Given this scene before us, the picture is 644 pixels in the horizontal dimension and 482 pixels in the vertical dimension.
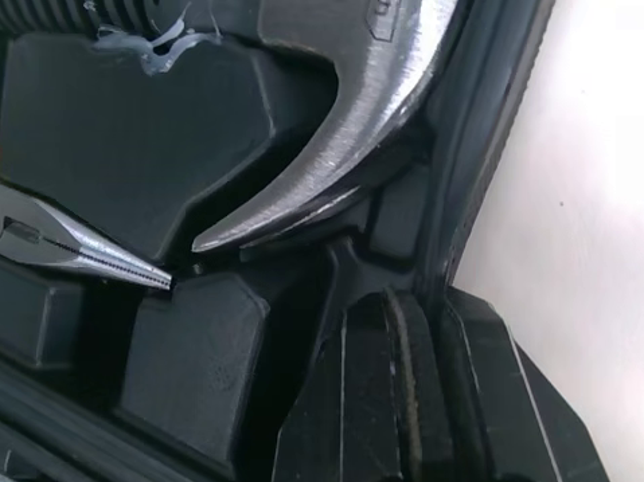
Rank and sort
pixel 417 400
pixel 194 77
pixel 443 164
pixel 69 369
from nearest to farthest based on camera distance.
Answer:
pixel 417 400 → pixel 443 164 → pixel 194 77 → pixel 69 369

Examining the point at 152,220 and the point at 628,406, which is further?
the point at 152,220

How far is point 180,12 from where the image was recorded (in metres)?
0.11

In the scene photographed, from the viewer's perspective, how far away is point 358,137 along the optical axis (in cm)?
8.9

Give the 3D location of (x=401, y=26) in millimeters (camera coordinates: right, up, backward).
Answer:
(13, 34, -85)

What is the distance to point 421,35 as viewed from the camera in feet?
0.27

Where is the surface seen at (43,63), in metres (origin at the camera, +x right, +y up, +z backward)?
(-0.065, 0.041, -0.129)

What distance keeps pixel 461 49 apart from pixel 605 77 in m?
0.03

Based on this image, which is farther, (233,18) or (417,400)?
(233,18)

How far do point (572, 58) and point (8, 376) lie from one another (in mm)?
144

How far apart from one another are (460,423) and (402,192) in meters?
0.05

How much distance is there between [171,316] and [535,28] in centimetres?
8.5

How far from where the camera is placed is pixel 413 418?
0.06 meters

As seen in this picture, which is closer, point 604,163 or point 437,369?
point 437,369

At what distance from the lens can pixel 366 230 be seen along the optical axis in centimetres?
10.2

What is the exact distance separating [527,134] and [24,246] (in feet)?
0.39

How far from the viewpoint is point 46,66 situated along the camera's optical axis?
0.417ft

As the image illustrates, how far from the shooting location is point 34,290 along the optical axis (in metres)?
0.13

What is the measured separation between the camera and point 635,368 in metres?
0.09

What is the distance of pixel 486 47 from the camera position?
0.261 feet

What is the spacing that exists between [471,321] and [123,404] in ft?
0.26

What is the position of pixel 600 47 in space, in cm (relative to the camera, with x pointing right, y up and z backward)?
(5.1, 3.6, -9.5)

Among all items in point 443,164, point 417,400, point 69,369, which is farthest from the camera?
point 69,369
